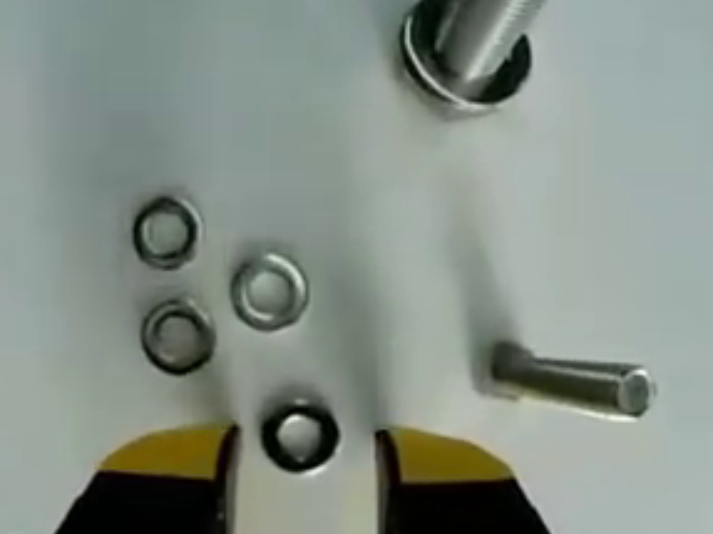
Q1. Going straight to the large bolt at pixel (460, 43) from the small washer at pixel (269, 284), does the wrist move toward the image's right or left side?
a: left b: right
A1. b: right

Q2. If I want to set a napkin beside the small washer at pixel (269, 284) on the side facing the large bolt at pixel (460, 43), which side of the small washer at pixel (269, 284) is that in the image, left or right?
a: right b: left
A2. a: right

